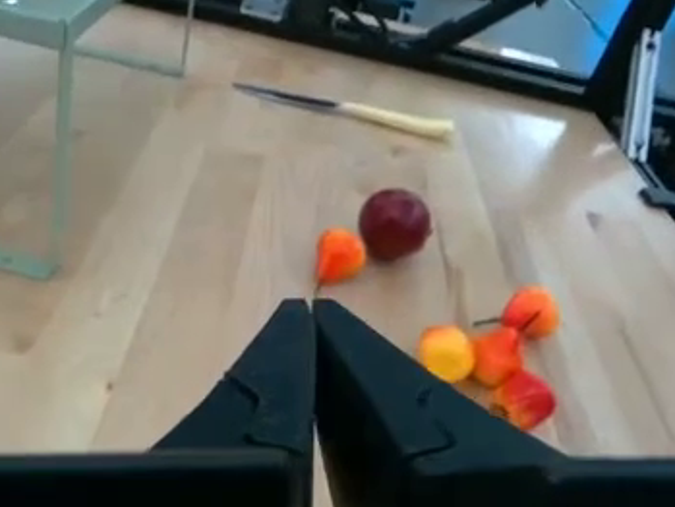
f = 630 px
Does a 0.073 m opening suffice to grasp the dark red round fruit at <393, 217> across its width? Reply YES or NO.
YES

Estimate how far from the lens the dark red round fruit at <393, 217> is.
0.41 m

